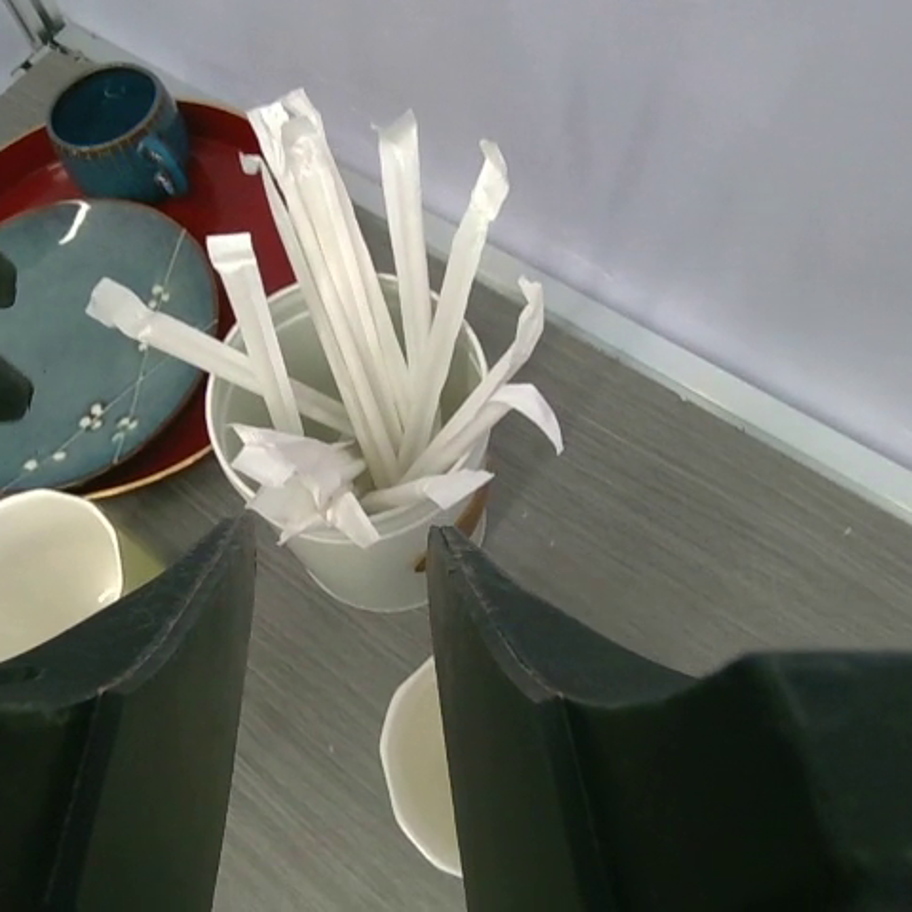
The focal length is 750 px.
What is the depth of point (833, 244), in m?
0.325
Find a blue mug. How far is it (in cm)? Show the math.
Pixel: (116, 132)
Edges: (50, 133), (187, 133)
Span in the image = 187 - 50 = 137 px
True span ≈ 8.8 cm
Depth = focal length * true span / span in the image = 750 * 8.8 / 137 = 48.2 cm
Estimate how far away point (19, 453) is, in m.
0.437
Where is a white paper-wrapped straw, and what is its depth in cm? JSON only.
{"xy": [489, 190], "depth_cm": 23.2}
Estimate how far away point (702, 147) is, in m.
0.330
